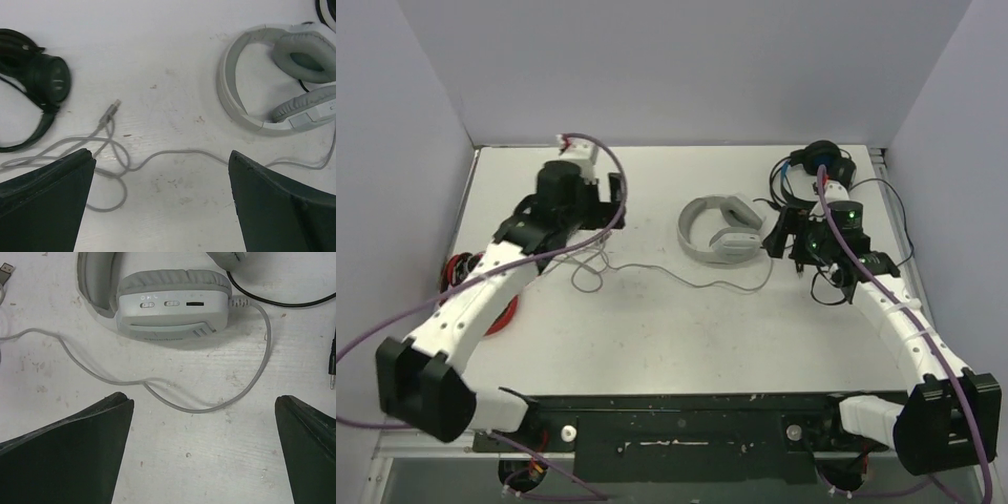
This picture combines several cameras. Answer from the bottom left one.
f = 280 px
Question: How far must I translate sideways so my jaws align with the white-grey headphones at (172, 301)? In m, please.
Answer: left by 0.026m

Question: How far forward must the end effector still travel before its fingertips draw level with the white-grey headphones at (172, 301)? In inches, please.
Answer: 4.3in

